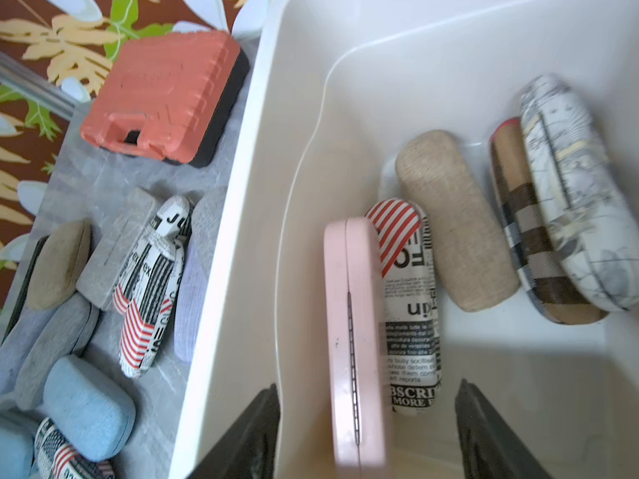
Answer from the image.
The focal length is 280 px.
Which half of the photo could you skip when looking for the plaid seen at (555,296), right or left? -> left
If the image were cropped to keep only x < width / 2, would the plaid be cut out? -> yes
